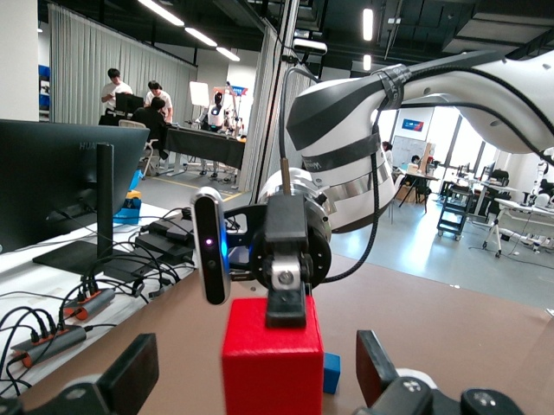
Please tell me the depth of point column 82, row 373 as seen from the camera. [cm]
about 56.5 centimetres
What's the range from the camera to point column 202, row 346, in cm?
about 68.8 centimetres
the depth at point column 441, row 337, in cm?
about 89.6 centimetres
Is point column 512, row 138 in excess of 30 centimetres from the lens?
yes
